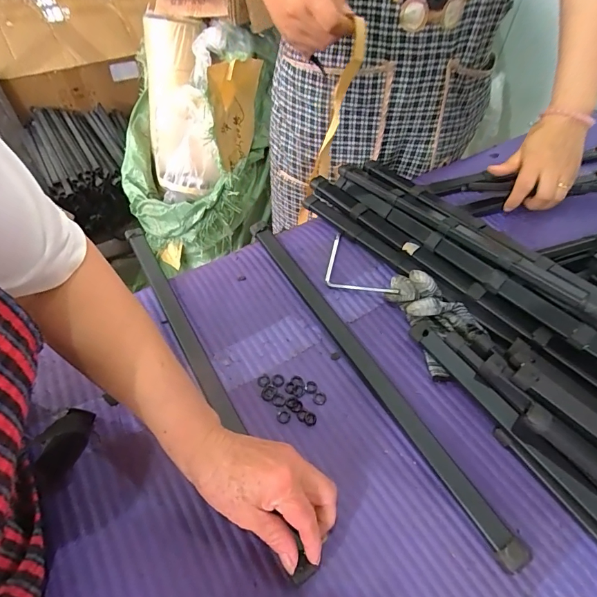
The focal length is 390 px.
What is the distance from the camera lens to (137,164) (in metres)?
1.199

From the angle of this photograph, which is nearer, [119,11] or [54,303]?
[54,303]

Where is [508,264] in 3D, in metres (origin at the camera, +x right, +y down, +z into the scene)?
(0.228, -0.037, 0.419)

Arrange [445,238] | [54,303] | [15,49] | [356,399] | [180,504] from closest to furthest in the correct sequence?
[54,303], [180,504], [356,399], [445,238], [15,49]

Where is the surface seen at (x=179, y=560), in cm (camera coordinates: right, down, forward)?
(-9.0, 19.9, 29.3)

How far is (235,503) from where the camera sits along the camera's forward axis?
27.6 cm

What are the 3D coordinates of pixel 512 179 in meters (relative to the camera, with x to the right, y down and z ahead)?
(0.304, -0.169, 0.550)

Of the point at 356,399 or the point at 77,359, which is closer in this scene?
the point at 77,359

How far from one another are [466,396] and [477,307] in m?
0.101

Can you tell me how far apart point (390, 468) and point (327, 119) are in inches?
19.37

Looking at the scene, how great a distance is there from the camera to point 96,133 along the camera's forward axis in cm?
146.6

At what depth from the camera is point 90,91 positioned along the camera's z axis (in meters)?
1.559

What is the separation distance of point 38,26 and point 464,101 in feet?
5.530

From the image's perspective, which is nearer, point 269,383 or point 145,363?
point 145,363

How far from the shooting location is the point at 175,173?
1.076 m

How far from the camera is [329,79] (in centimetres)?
54.8

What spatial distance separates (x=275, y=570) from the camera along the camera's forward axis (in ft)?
0.994

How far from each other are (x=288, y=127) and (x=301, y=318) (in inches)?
14.25

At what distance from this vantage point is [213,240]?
118.4cm

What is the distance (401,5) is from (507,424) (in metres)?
0.487

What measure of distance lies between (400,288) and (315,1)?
0.315 metres

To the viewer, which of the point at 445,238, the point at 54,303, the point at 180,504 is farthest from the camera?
the point at 445,238

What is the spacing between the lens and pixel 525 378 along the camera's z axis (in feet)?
1.132
